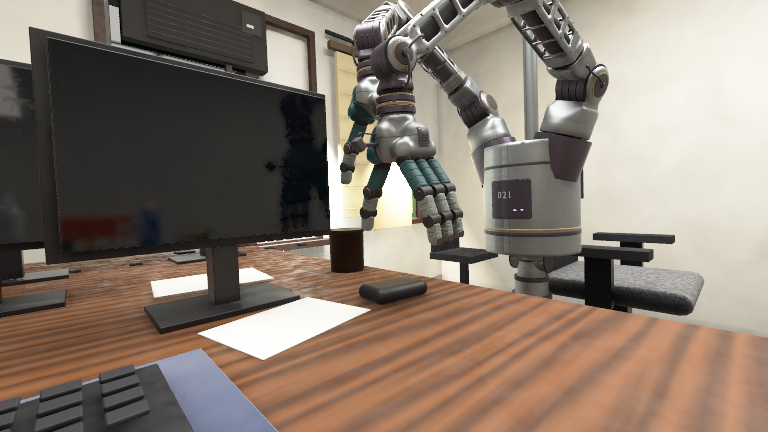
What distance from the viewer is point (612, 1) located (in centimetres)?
266.3

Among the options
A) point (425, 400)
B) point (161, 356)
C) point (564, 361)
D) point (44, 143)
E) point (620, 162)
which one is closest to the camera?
point (425, 400)

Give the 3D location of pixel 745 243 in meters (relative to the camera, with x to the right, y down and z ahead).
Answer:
(2.400, 0.183, 2.199)

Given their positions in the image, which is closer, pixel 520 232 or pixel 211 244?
pixel 211 244

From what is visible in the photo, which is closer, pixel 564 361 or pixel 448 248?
pixel 564 361

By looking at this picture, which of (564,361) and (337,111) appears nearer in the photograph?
(564,361)

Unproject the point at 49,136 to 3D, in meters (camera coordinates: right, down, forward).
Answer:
(-0.514, -0.122, 0.509)

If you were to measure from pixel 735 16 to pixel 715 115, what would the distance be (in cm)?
63.2

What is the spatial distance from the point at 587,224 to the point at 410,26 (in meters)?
2.831

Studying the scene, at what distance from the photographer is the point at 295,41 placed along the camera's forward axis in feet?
8.908

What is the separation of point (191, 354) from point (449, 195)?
506mm

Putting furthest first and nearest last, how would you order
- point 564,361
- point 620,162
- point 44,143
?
point 620,162, point 44,143, point 564,361

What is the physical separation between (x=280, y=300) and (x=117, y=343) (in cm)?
26.9

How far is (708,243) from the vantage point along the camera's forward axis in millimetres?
2328

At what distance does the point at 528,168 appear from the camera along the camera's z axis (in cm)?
115.0

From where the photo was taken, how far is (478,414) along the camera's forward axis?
1.049 ft

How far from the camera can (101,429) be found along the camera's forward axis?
0.277 m

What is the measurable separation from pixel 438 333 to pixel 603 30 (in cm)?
326.8

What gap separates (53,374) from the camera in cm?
42.9

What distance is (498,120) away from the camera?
52.22 inches

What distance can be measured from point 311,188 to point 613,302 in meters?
1.384

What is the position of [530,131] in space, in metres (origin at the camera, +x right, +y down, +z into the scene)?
(0.575, -0.332, 1.300)

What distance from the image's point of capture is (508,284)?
3434mm
